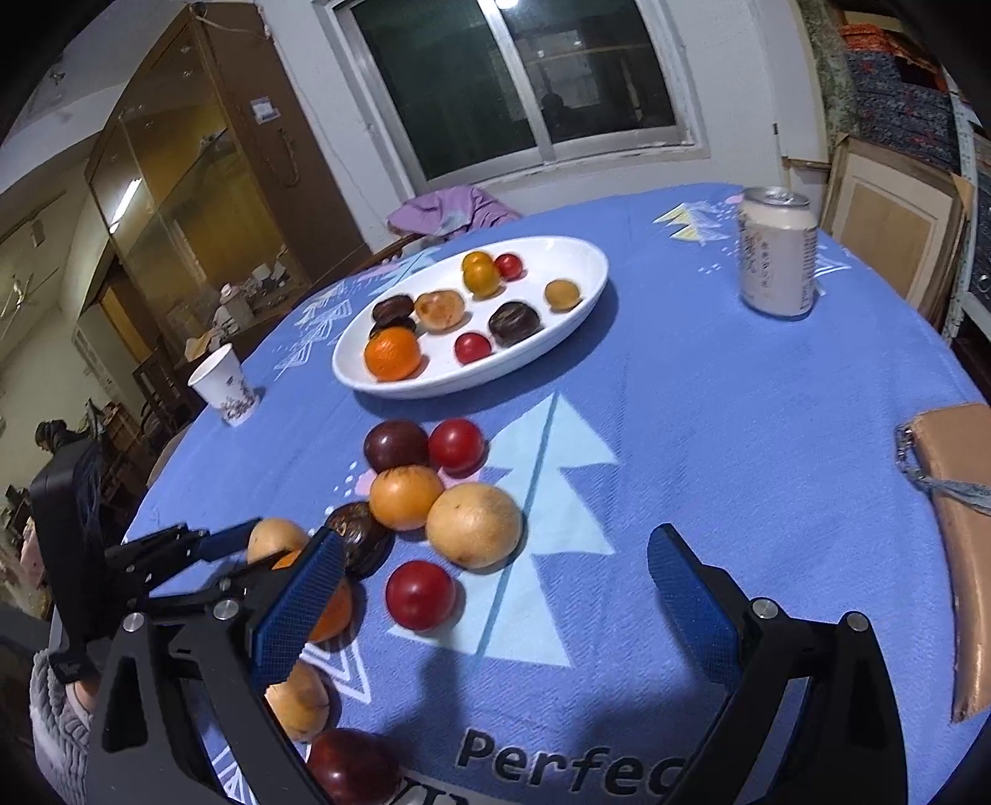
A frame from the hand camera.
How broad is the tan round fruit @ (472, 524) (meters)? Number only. 0.041
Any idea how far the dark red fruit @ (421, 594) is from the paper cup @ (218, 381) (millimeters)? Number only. 380
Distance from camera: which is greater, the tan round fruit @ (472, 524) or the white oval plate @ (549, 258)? white oval plate
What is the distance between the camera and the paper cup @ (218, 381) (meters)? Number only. 0.355
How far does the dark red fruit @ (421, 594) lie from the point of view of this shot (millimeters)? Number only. 145
